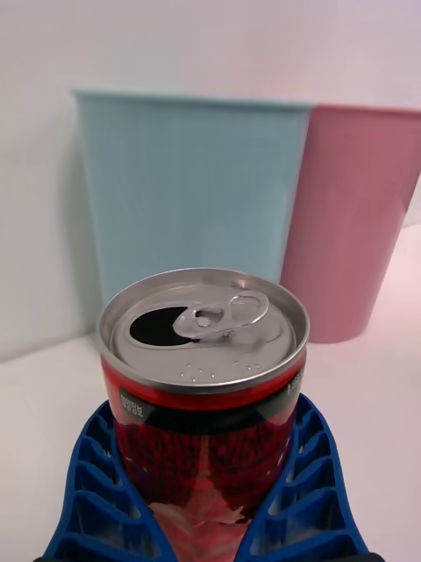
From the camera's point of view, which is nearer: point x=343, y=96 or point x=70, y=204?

Point x=70, y=204, by the look of it.

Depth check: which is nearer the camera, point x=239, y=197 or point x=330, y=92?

Should be point x=239, y=197.

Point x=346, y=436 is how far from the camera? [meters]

About 0.256m from the camera.

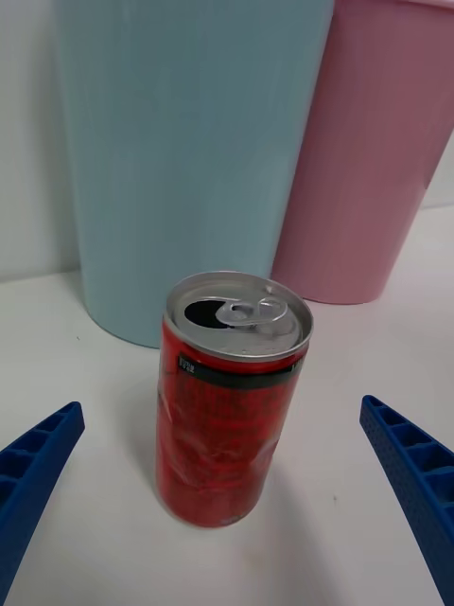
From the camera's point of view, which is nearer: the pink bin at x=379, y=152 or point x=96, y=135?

Point x=96, y=135, by the look of it.

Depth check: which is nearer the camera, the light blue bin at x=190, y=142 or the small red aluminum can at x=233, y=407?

Should be the small red aluminum can.

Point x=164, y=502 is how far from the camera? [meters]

About 0.171m from the camera.

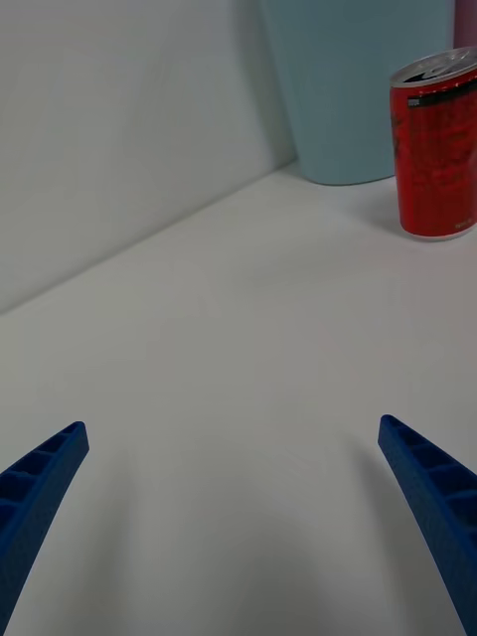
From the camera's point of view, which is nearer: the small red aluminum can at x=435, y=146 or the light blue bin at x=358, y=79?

The small red aluminum can, by the look of it.

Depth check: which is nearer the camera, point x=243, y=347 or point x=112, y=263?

Should be point x=243, y=347.

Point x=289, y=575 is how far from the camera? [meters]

About 0.137m from the camera.

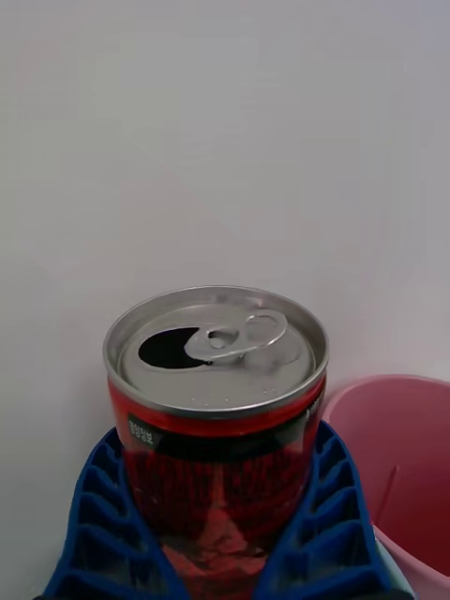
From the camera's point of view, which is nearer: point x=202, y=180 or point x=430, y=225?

Point x=202, y=180, by the look of it.

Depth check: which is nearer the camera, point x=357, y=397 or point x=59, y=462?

Should be point x=59, y=462.

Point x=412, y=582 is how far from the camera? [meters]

About 0.187m from the camera.

